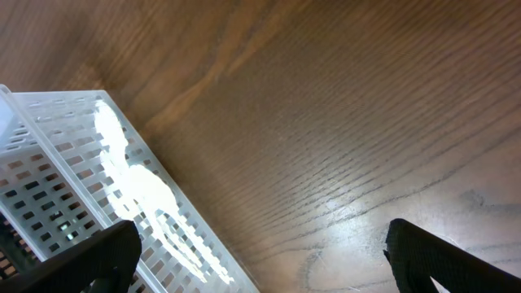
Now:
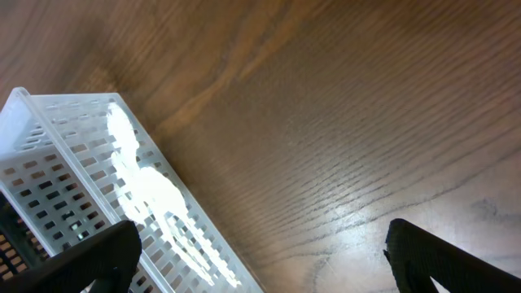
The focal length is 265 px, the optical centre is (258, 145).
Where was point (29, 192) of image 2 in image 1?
[15, 193]
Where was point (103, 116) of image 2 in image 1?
[90, 114]
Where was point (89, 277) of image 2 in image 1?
on the gripper
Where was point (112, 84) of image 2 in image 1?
[99, 81]
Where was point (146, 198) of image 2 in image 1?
[136, 196]
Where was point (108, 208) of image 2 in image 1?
[96, 207]
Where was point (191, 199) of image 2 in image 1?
[182, 197]
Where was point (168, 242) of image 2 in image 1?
[158, 240]
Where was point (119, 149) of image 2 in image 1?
[107, 147]
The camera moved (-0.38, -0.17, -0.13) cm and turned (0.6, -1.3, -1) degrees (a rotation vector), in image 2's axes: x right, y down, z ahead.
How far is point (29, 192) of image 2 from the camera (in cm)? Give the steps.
In image 1: (15, 193)
Lens distortion: small
With the camera's turn undone = (15, 193) rotated by (-0.6, 1.3, 1) degrees = (25, 191)
Shift in x = 25 − 29 = -4 px, too small to triangulate
Depth ≈ 26.5 cm
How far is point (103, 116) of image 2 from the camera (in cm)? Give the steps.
In image 1: (90, 114)
Lens distortion: small
With the camera's turn undone = (90, 114) rotated by (-0.6, 1.3, 1) degrees = (99, 114)
Shift in x = 99 − 103 = -4 px, too small to triangulate
Depth ≈ 24.9 cm
